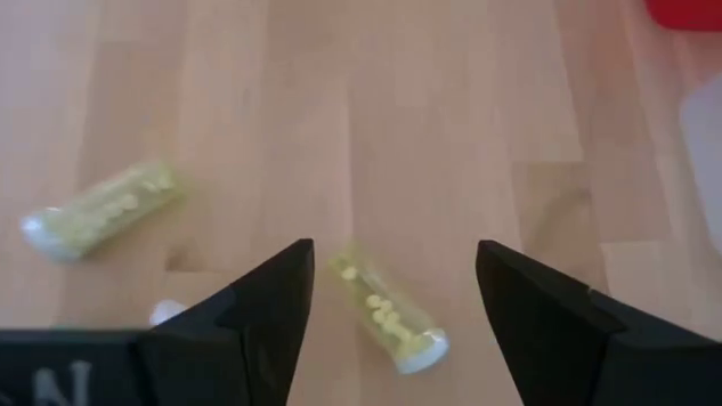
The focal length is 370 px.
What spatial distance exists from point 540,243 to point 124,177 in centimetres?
22.8

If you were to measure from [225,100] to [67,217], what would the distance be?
0.325 feet

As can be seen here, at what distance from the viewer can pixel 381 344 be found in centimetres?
18.7

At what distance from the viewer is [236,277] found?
187 millimetres

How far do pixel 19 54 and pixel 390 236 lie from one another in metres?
0.23

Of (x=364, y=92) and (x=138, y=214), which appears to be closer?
(x=138, y=214)

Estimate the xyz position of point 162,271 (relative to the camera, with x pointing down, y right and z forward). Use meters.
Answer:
(0.035, -0.099, 0.184)

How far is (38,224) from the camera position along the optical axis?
176 mm

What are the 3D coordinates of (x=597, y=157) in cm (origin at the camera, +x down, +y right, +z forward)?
(-2.8, 14.5, 22.7)

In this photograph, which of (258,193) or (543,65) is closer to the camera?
(258,193)

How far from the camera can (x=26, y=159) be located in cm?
19.1

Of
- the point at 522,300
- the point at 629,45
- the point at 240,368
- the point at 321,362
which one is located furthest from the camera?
the point at 629,45

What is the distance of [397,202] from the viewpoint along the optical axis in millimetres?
206

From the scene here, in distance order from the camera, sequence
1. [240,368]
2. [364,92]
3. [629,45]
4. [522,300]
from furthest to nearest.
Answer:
1. [629,45]
2. [364,92]
3. [522,300]
4. [240,368]

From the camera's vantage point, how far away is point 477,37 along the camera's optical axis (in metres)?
0.24

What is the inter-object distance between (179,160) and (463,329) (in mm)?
175

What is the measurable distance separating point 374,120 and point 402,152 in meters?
0.03

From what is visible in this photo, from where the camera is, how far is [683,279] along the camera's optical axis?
0.21 meters

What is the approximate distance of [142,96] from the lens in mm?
207

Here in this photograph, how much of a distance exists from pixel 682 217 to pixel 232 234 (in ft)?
0.86

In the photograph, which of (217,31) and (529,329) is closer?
(529,329)

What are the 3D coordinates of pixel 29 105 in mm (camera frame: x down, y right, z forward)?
(-53, -180, 198)

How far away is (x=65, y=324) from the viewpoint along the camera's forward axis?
0.571 feet
